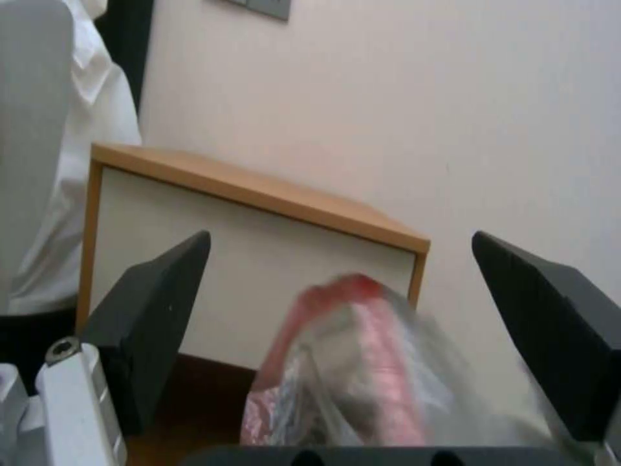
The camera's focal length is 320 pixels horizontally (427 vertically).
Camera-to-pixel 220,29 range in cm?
65.1 centimetres.
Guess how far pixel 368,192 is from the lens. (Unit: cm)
71.7 centimetres.
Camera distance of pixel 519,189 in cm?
74.0 centimetres.
